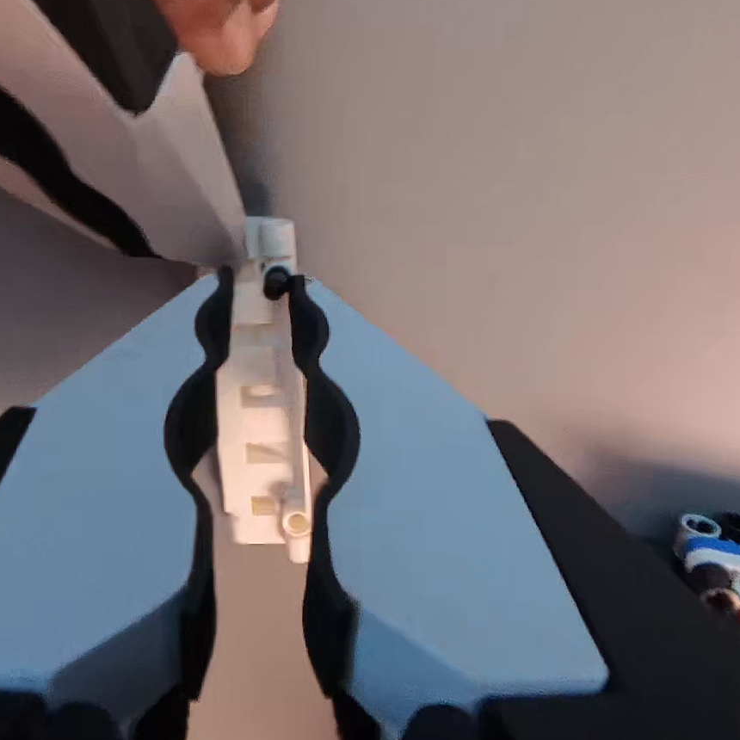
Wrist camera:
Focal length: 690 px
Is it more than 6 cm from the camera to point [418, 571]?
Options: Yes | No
Yes
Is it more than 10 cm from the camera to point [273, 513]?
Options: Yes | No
Yes
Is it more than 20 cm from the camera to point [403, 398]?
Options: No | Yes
No
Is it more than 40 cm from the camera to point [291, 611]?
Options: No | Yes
No
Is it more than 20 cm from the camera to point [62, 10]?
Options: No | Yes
No
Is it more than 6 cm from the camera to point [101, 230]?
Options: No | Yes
Yes
